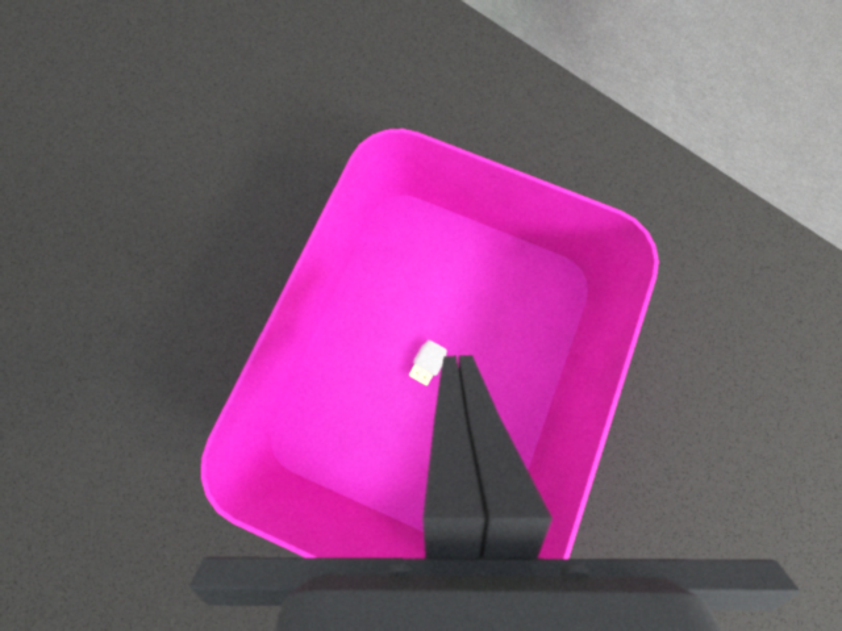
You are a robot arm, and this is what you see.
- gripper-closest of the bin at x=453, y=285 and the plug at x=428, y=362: plug
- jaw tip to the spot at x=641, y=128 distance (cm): 28.5
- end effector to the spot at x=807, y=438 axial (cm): 5.3
